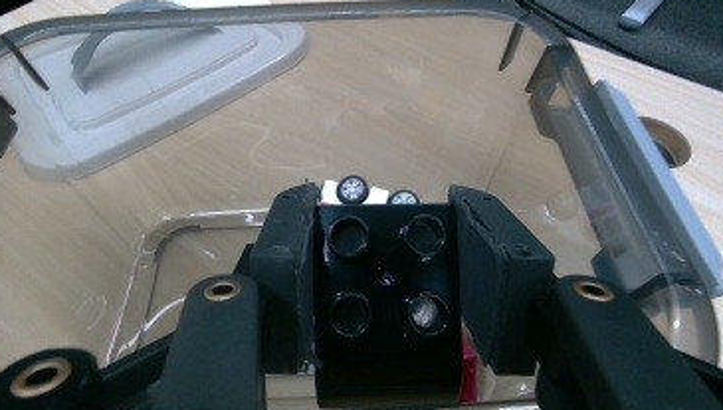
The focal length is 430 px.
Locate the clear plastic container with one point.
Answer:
(563, 84)

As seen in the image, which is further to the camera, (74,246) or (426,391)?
(74,246)

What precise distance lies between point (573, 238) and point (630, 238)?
2.7 cm

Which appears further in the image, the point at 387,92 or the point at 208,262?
the point at 208,262

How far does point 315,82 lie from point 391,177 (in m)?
0.082

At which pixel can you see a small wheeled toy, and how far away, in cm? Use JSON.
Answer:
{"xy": [363, 191], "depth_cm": 22.3}

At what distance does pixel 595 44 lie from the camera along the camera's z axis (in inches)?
54.85

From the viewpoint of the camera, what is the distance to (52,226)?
19.8 cm

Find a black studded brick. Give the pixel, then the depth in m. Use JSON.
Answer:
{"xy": [383, 292], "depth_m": 0.091}

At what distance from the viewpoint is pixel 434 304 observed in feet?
0.298

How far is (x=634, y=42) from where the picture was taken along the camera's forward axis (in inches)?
54.86

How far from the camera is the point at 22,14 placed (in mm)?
406

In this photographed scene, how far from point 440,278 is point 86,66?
18.4 centimetres

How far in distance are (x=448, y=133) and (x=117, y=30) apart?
163 mm

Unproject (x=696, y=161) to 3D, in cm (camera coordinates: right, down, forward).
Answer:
(22.8, -3.0, 29.9)

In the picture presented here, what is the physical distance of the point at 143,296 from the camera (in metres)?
0.243

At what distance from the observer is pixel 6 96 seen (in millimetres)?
170

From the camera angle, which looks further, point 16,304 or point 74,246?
point 74,246

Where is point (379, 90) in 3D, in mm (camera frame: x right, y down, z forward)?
(9, -57, 211)

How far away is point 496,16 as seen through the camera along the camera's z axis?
17.5 cm
